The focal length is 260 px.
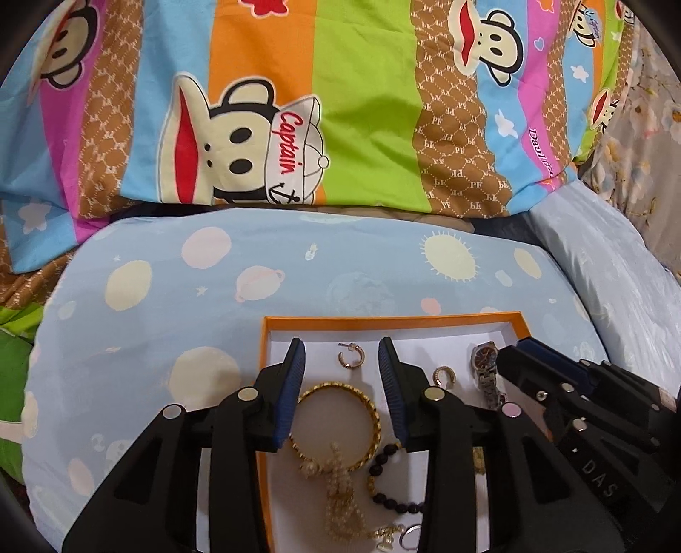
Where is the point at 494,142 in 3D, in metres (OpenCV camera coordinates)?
(0.261, -0.227, 0.345)

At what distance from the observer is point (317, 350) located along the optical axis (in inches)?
6.67

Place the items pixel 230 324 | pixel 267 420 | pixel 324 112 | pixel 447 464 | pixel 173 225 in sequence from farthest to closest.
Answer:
pixel 324 112, pixel 173 225, pixel 230 324, pixel 267 420, pixel 447 464

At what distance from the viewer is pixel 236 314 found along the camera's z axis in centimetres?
17.8

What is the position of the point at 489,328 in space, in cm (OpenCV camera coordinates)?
(12.7, 4.4, 19.4)

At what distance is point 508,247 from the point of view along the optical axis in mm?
299

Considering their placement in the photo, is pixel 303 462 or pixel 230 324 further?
pixel 230 324

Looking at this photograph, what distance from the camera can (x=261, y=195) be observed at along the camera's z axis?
276mm

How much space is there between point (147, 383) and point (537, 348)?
24.6 centimetres

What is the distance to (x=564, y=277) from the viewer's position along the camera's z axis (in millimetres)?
291

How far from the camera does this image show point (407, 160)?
332 mm

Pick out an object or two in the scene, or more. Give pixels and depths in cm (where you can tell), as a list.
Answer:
- pearl chain (341, 489)
- gold bangle (336, 421)
- silver watch (485, 370): 17.1 cm
- gold hoop earring (351, 356)
- orange-rimmed box (383, 320): 16.6 cm
- striped monkey-print blanket (341, 106): 27.7 cm

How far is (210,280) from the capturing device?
0.191 m

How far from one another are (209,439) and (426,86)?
0.427 metres

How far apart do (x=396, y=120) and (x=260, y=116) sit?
6.96 inches

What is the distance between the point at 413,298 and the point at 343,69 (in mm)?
290

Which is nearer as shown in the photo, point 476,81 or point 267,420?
point 267,420

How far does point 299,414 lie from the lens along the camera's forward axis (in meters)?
0.141
